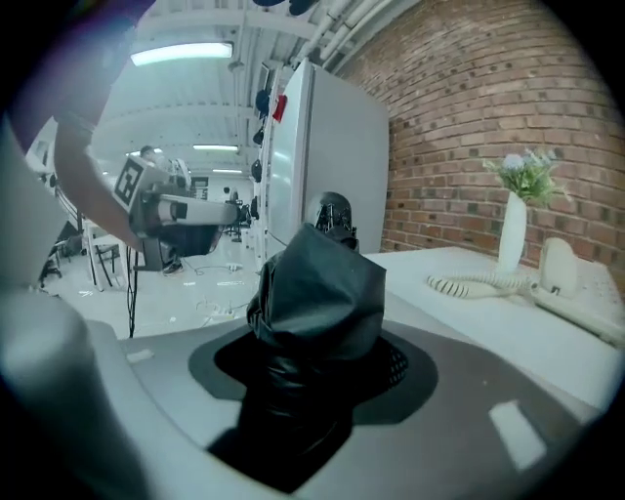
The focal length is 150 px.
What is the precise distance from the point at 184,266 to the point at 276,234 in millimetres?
2059

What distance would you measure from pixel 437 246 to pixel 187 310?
1745 millimetres

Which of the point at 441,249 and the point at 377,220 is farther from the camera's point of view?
the point at 377,220

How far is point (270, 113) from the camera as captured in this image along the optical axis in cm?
80.5

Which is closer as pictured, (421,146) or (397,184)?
(421,146)

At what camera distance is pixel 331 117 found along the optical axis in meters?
0.495

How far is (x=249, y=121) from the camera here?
2.545 metres

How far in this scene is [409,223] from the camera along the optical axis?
26.94 inches

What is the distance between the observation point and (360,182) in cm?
63.7

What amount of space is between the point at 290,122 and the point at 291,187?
0.306 m

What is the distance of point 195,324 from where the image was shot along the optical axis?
836 millimetres

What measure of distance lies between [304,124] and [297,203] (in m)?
0.307

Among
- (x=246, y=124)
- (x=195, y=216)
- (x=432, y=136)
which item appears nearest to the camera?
(x=195, y=216)

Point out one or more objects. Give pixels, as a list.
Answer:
- umbrella (317,292)

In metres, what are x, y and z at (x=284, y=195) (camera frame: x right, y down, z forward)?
(-0.117, -0.210, 0.573)

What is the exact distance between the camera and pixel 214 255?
239.1cm

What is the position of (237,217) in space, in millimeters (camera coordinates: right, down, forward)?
(-95, -38, 172)

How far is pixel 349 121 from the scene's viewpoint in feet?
1.754
